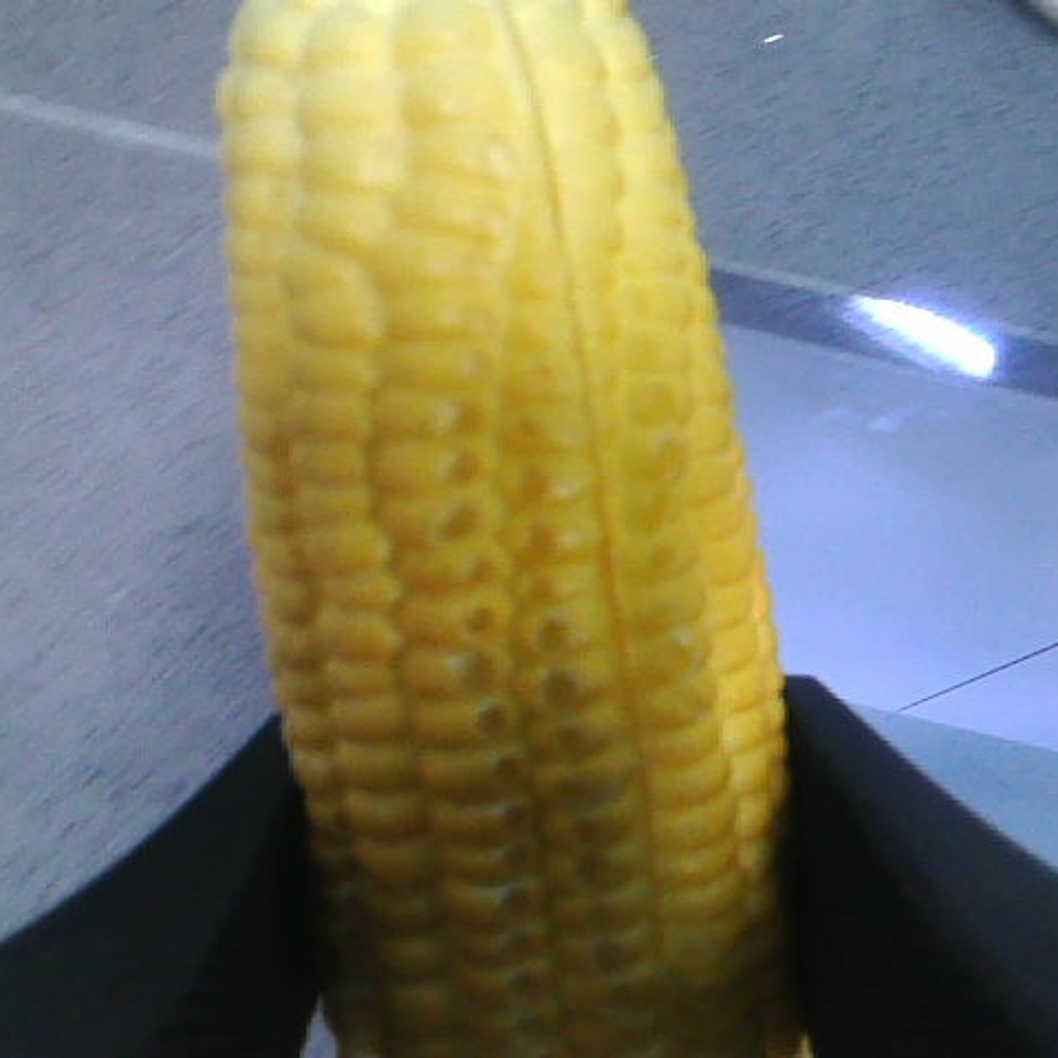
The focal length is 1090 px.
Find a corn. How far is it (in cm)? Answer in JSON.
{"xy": [514, 585], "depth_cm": 9.0}
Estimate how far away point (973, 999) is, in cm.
6.6
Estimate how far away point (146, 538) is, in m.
0.389
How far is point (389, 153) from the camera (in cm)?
8.6
